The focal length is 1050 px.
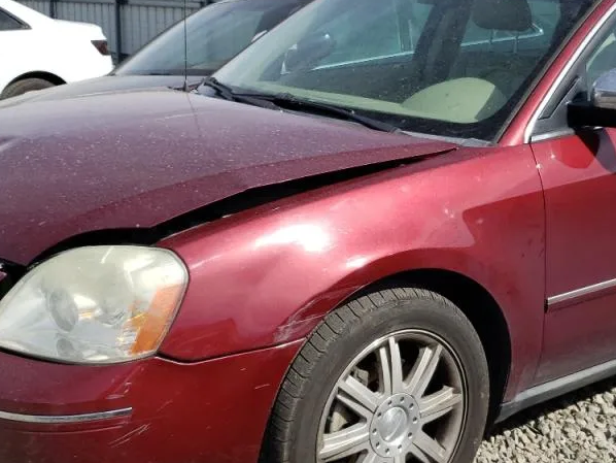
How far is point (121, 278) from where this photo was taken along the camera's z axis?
2.47m

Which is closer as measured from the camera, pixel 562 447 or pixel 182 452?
pixel 182 452

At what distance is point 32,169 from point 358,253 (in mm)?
938

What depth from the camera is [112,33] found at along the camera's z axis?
59.0ft

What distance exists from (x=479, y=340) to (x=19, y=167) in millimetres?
1356

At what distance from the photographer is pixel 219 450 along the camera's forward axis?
2562mm

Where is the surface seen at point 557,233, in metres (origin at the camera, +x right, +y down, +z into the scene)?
(0.74, 0.01, 3.05)

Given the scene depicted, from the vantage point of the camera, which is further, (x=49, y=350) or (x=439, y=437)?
(x=439, y=437)

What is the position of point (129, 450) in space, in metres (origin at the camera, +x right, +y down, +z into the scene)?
(-0.41, 0.51, 2.47)

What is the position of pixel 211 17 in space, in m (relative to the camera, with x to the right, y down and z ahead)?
(-0.64, -1.44, 7.19)

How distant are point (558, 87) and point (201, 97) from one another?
1.26 meters

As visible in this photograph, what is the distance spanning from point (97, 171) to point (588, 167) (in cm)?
143

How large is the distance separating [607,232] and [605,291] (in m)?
0.19

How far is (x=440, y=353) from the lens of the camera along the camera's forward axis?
9.42 ft

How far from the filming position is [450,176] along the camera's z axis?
9.38ft

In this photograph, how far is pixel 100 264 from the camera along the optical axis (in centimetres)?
250

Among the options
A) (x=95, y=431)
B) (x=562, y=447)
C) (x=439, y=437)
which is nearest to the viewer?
(x=95, y=431)

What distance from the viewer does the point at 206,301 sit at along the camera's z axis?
2474 millimetres

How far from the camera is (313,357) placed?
2.59m

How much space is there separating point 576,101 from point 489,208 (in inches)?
20.7

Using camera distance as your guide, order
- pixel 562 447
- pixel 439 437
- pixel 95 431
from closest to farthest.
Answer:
1. pixel 95 431
2. pixel 439 437
3. pixel 562 447

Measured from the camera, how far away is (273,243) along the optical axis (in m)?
2.55

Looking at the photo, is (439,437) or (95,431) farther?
(439,437)
